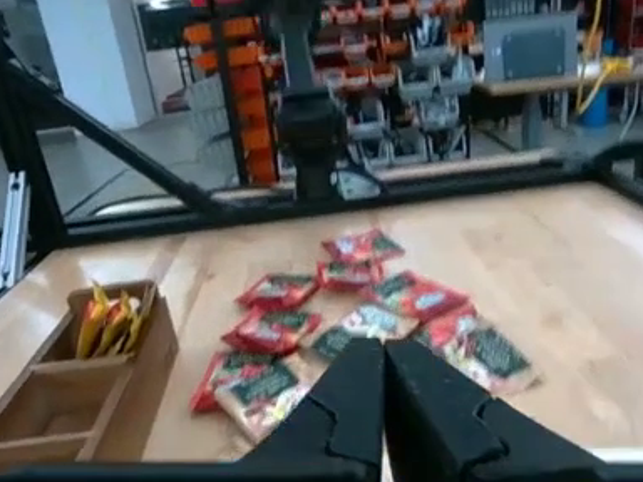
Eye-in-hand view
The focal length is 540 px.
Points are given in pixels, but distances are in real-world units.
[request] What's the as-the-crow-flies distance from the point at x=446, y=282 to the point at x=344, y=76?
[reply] It comes to 185.2 centimetres.
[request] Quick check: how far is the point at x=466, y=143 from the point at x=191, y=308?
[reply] ~195.9 centimetres
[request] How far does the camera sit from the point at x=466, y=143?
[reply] That's 226.8 centimetres.
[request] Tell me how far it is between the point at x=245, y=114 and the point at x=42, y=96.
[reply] My estimate is 194.0 centimetres.
